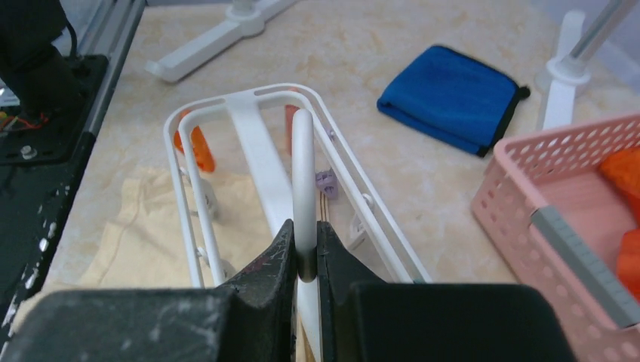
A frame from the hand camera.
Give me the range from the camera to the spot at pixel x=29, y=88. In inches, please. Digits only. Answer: 13.6
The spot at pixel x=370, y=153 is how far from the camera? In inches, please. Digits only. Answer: 14.5
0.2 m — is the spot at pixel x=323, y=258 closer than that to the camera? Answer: Yes.
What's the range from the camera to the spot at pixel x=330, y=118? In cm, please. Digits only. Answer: 27.8
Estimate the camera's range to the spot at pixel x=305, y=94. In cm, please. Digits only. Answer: 29.8
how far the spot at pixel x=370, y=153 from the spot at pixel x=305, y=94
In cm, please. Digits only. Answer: 11.0
